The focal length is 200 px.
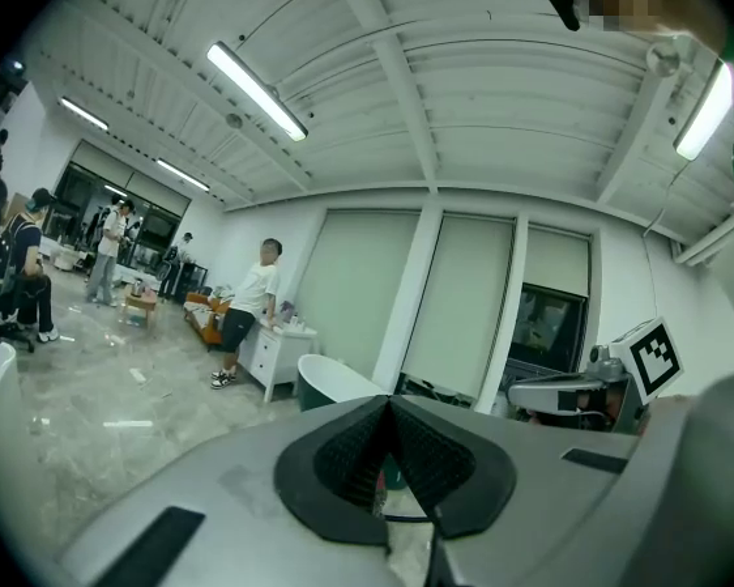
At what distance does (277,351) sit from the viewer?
183.8 centimetres

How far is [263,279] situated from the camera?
1.944 m

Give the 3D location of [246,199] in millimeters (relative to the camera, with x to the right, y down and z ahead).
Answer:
(-2575, -1985, 3675)

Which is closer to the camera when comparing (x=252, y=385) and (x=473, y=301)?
(x=473, y=301)

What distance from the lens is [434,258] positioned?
6.620 ft

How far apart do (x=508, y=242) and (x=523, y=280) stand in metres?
0.497

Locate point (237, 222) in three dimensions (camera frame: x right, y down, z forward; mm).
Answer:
(-3113, -1681, 4192)

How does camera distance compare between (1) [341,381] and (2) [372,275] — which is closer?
(1) [341,381]

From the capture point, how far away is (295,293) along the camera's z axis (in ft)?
9.130

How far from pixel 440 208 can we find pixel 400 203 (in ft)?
1.631

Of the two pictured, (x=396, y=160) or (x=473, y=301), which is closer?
(x=473, y=301)

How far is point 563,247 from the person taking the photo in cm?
139.4

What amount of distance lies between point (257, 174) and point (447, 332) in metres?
3.881

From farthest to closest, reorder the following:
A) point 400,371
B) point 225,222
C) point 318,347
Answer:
point 225,222, point 318,347, point 400,371

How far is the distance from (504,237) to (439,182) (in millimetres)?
883

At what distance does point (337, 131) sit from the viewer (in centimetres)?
175.6

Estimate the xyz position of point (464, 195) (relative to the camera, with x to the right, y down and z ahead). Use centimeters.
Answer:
(101.1, -105.1, 182.6)

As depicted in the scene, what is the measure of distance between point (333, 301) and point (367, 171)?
1695 mm

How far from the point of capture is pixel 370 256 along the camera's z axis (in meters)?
2.394

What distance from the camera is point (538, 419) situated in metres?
0.157

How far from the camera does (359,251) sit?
2489 millimetres

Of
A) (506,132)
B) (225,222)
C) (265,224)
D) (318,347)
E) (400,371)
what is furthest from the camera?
(225,222)

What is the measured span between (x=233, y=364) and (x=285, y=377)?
1.886 ft
